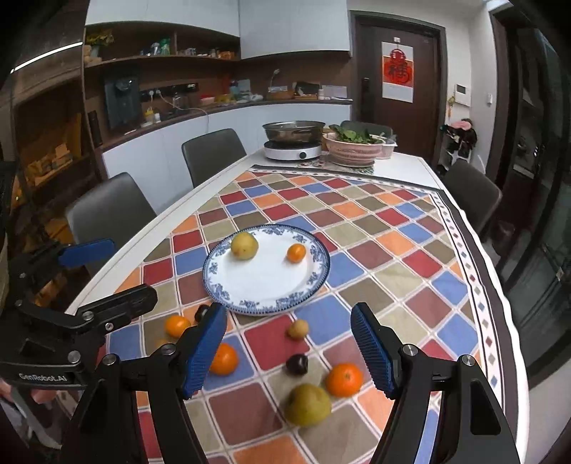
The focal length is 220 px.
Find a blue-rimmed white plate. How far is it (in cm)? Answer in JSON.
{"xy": [266, 284], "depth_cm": 34.3}
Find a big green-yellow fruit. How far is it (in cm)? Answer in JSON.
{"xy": [244, 245], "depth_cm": 36.7}
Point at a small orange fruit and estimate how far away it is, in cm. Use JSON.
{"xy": [225, 363], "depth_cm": 21.5}
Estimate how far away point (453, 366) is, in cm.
6.2
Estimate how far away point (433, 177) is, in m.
0.737
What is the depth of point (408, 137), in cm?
188.9
